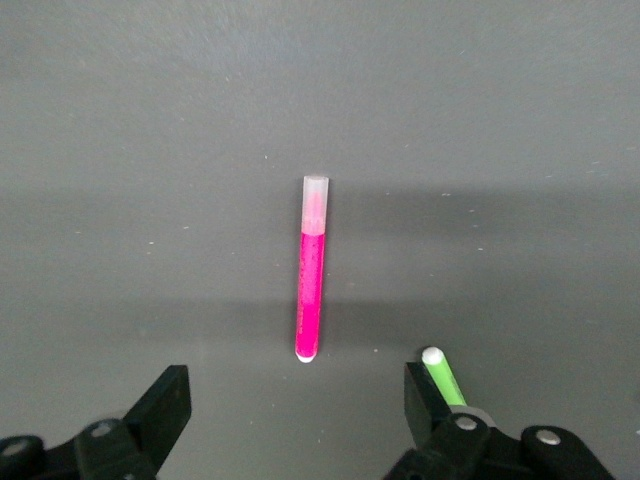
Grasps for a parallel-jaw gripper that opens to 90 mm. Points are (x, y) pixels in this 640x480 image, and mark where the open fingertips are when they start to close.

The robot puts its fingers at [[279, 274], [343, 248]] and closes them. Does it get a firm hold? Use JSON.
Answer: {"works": true}

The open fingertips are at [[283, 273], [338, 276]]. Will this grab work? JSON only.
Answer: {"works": true}

